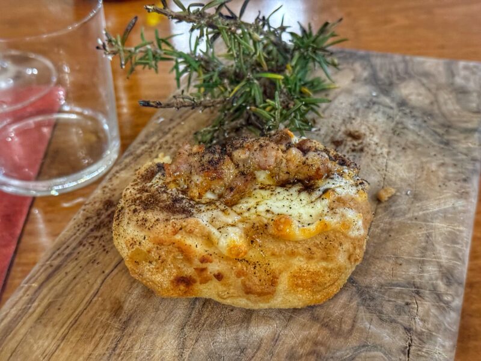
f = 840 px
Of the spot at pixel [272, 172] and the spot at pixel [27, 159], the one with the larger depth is the spot at pixel [27, 159].
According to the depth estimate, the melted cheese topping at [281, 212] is 30.7 cm from the camera.
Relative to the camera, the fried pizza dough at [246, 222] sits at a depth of 30.7 cm.
